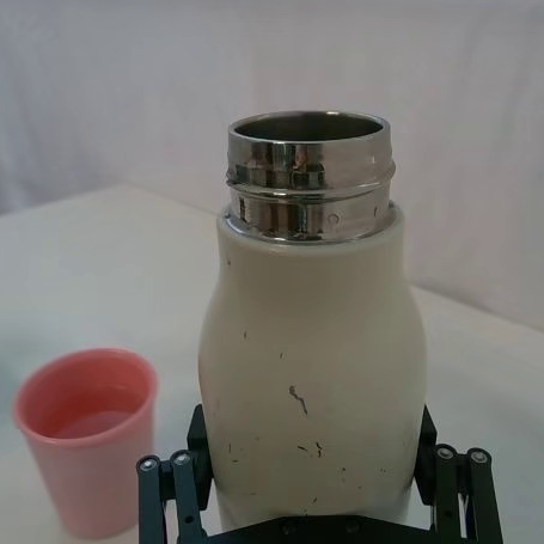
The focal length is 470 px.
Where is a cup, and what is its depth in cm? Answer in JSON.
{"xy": [81, 411], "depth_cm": 26.9}
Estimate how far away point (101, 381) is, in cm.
26.8
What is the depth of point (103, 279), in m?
0.501
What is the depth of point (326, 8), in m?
0.457
